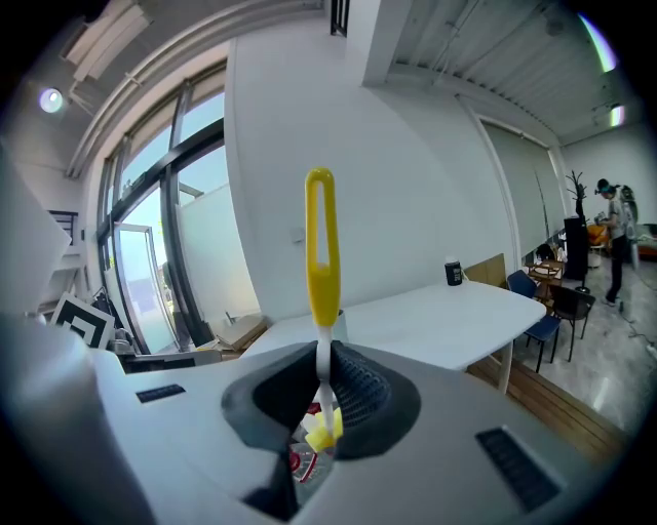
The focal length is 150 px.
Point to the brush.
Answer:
(320, 260)

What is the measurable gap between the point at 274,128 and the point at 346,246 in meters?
0.956

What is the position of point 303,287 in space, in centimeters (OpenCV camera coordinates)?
(-14.8, 13.7, 92.4)

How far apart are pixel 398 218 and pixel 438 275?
0.465m

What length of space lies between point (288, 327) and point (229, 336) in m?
0.337

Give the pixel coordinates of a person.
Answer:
[618, 240]

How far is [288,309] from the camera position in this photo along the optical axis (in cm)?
93.3

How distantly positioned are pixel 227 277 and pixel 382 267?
1.272 m

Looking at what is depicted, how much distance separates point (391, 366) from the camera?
2.72 inches

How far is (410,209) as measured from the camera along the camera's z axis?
87.8cm

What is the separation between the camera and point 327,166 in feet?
2.824

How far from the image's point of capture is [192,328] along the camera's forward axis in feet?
3.893

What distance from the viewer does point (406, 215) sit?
0.881 m

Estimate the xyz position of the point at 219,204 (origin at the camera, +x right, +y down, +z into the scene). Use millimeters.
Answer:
(-985, -550, 1186)

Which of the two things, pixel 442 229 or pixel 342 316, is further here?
pixel 442 229

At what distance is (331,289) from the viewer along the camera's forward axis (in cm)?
9.9

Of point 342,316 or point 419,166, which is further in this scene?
point 419,166

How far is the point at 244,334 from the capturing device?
28.75 inches

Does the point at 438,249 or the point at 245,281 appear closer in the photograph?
the point at 438,249
